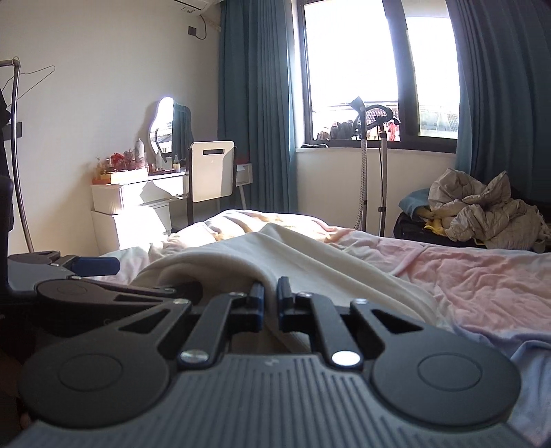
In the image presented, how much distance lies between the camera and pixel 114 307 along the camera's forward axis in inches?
4.11

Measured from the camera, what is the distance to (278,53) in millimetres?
1690

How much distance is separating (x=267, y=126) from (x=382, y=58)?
1.076 m

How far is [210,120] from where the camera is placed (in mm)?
2039

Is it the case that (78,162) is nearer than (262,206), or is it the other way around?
(78,162)

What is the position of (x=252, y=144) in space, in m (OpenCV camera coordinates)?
(-0.146, -0.618, 2.007)

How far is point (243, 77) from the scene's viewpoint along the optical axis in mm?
1912

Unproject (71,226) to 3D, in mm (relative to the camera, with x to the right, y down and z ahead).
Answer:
(-1163, 26, 1174)

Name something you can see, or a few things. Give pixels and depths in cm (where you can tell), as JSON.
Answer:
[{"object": "bed", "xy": [482, 276], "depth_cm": 37.4}, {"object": "cream knit garment", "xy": [310, 265]}]

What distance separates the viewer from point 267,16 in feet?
5.372

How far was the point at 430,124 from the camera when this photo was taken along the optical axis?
1477mm

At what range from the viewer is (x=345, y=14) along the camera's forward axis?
1.546 m

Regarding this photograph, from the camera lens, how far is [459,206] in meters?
1.006

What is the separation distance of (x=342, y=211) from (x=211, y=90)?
4.887 feet

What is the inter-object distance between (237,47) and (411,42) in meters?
1.438

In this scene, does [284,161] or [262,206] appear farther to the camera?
[262,206]

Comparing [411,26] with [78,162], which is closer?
[78,162]

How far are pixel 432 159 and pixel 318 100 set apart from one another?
103.6 cm
